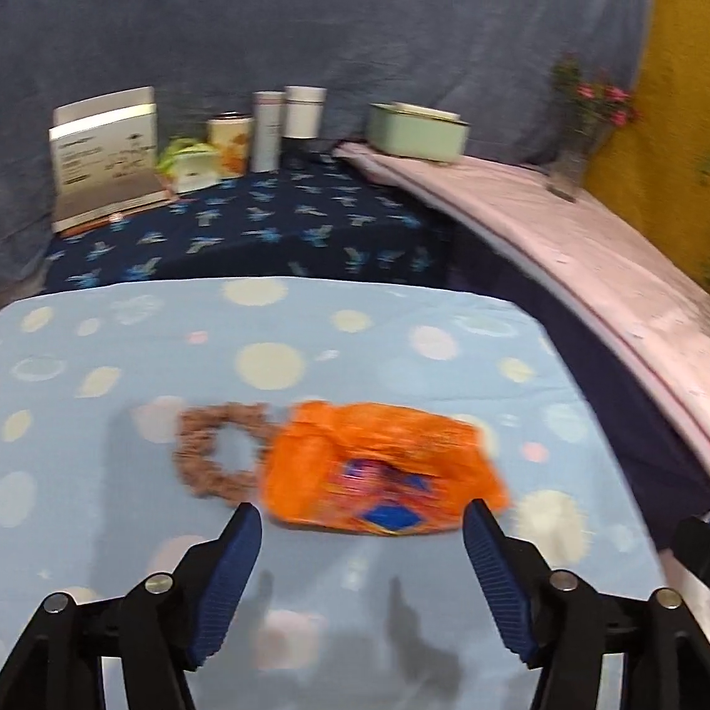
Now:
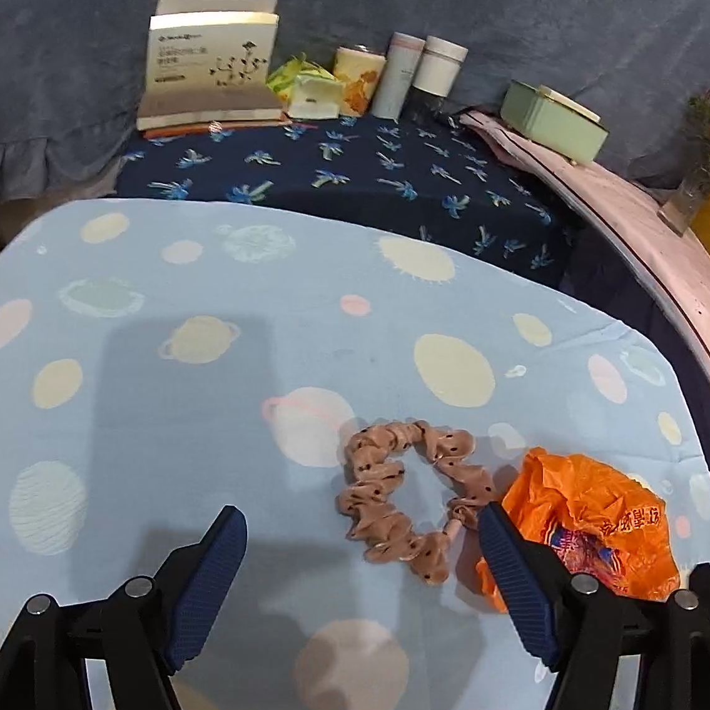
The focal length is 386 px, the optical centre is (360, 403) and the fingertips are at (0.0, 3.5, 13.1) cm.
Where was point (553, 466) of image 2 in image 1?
[316, 408]
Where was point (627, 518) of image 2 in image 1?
[424, 445]
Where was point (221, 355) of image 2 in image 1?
[110, 388]
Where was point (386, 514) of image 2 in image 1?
[197, 460]
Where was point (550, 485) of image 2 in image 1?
[306, 420]
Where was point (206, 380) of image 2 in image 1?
[102, 405]
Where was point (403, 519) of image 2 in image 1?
[214, 463]
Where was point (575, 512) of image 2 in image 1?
[349, 442]
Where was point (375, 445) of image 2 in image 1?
[192, 419]
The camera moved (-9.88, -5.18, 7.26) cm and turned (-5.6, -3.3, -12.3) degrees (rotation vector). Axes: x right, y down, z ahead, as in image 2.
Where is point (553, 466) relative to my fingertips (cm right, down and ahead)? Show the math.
Same point in image 1: (316, 408)
Lens distortion: too large to triangulate
Depth by eye ≈ 15.5 cm
Right of the camera ≈ 8.6 cm
Down from the camera ≈ 2.8 cm
From the fingertips = (right, down, depth) - fingertips = (8.6, 2.8, 15.5) - (0.0, 3.5, 13.1) = (8.6, -0.7, 2.4) cm
Between the fingers? no
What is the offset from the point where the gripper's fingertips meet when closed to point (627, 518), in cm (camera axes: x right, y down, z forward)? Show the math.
Same point in image 1: (424, 445)
Lens distortion: too large to triangulate
Depth by eye ≈ 16.9 cm
Right of the camera ≈ 14.8 cm
Down from the camera ≈ 6.4 cm
From the fingertips = (right, down, depth) - fingertips = (14.8, 6.4, 16.9) - (0.0, 3.5, 13.1) = (14.8, 2.9, 3.8) cm
Between the fingers? no
